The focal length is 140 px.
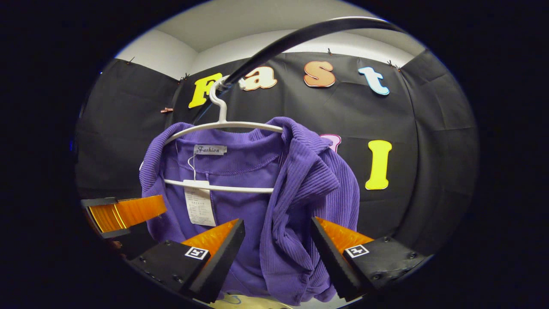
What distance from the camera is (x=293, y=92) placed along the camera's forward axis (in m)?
0.665

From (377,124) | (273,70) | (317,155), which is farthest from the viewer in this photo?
(273,70)

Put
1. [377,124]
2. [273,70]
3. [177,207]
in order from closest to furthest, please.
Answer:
[177,207] < [377,124] < [273,70]

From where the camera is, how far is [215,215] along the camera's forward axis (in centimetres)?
19.3

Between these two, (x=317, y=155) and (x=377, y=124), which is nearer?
(x=317, y=155)

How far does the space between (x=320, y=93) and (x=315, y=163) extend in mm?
660

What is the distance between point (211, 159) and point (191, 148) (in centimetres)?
4.2

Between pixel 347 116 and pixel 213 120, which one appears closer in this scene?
pixel 347 116

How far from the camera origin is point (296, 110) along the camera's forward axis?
25.89 inches

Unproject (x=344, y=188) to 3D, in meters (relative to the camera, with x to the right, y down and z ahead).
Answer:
(0.093, 0.046, 0.162)

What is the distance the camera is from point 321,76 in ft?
2.083

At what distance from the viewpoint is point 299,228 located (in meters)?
0.165

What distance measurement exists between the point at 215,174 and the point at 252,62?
18.7 centimetres

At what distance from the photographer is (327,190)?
5.80 inches

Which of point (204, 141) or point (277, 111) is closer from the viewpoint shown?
point (204, 141)

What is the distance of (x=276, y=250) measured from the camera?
0.485 ft

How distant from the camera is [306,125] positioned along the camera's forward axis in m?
0.644

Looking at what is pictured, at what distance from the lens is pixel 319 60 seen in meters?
0.642

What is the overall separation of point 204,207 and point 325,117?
0.657 meters

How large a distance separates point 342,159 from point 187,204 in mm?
262

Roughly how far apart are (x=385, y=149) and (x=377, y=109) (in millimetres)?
260

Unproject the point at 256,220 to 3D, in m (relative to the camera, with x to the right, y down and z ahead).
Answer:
(-0.027, 0.104, 0.178)

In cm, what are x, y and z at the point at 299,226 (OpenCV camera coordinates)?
(3.4, 10.9, 16.5)
